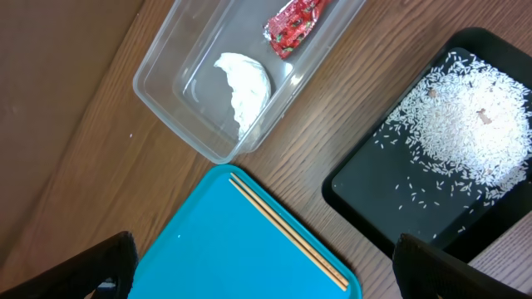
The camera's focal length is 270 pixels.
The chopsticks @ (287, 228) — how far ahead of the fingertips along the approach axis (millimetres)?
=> About 254 mm along the axis.
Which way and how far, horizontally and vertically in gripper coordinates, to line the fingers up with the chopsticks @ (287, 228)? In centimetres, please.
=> Move 3.4 cm right and 21.3 cm down.
